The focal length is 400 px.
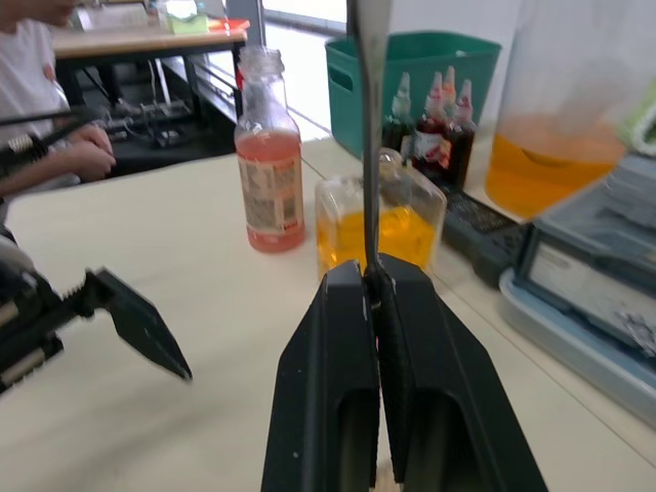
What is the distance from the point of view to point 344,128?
2.031ft

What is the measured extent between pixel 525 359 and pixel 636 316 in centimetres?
8.2

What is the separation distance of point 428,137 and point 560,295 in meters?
0.26

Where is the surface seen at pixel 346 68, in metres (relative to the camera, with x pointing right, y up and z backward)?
(0.026, 0.241, -0.552)

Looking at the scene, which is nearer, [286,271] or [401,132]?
[286,271]

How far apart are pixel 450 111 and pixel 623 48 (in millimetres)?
183

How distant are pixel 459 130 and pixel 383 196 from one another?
0.23 meters

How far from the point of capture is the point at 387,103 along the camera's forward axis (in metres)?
0.53

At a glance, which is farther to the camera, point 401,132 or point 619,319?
point 401,132

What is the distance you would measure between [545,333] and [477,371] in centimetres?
28.3

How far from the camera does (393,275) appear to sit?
0.262ft

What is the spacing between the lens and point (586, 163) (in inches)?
16.46

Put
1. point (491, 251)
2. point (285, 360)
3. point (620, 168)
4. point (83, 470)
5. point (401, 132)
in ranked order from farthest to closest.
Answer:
point (401, 132) > point (491, 251) > point (620, 168) > point (83, 470) > point (285, 360)

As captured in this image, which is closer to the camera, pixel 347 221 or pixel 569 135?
pixel 347 221

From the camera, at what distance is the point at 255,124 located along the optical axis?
360 mm

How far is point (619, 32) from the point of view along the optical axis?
35.5 cm

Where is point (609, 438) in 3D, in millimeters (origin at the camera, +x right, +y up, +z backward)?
(186, -129, -264)

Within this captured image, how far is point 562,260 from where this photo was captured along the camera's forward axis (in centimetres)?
30.0

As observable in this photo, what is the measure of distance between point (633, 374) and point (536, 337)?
0.07 m

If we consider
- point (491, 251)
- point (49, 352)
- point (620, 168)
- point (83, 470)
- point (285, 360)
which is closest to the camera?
point (285, 360)

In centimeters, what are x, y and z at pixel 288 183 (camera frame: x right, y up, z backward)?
(-3.8, 5.6, -38.3)

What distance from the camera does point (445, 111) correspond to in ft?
1.64

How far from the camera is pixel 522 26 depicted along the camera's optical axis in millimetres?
426
